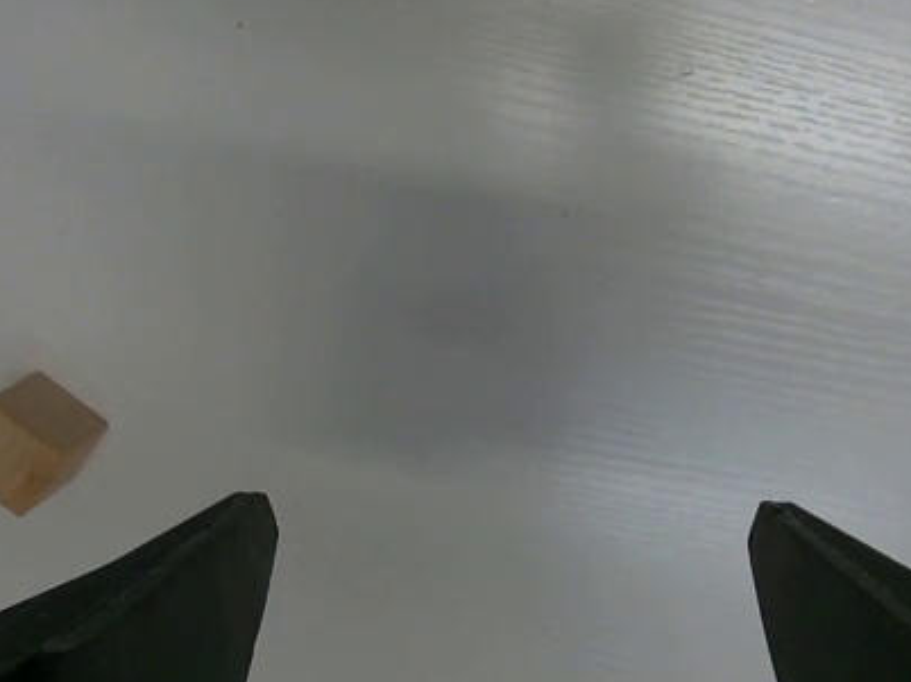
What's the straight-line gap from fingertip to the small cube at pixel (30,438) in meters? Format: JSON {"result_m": 0.200}
